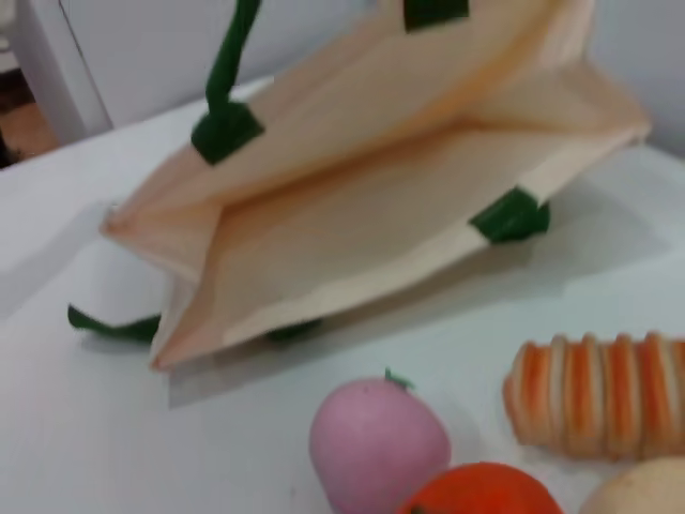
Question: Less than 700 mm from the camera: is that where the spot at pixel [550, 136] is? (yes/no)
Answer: yes

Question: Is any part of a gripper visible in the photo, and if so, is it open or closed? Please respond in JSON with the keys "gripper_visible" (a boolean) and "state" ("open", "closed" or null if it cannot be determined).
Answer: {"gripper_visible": false, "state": null}

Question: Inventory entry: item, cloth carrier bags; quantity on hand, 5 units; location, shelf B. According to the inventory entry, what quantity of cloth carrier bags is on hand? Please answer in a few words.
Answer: 5 units

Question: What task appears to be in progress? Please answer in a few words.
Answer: Possibly packing toy food into a bag

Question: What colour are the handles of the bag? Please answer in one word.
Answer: Green

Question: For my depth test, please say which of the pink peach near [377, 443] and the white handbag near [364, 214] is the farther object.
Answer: the white handbag

